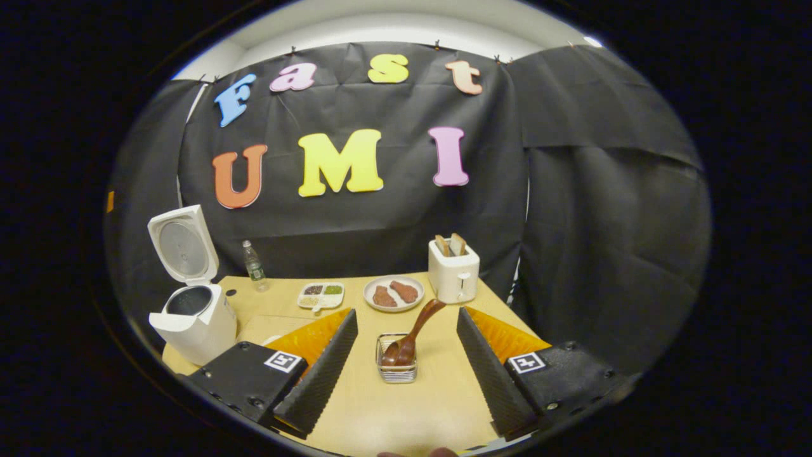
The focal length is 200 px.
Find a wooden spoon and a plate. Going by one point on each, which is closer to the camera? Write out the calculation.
Wooden spoon: pixel (398, 356), depth ≈ 31.3 cm
Plate: pixel (382, 281), depth ≈ 72.0 cm
Depths: 31.3 < 72.0
Closer: wooden spoon
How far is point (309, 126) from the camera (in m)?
0.69
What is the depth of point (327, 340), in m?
0.10
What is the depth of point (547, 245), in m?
0.82
